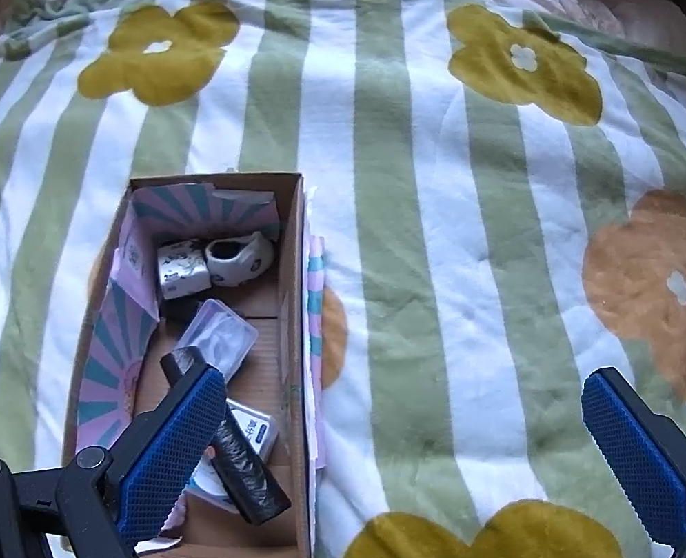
farther item, the spot at pixel (617, 52) vs the spot at pixel (594, 367): the spot at pixel (617, 52)
the spot at pixel (393, 74) range from camera: 55.4 cm
depth at the spot at pixel (543, 365): 42.1 cm
the spot at pixel (67, 192) vs the spot at pixel (225, 184) closest: the spot at pixel (225, 184)
the spot at pixel (498, 222) z-depth: 49.5 cm
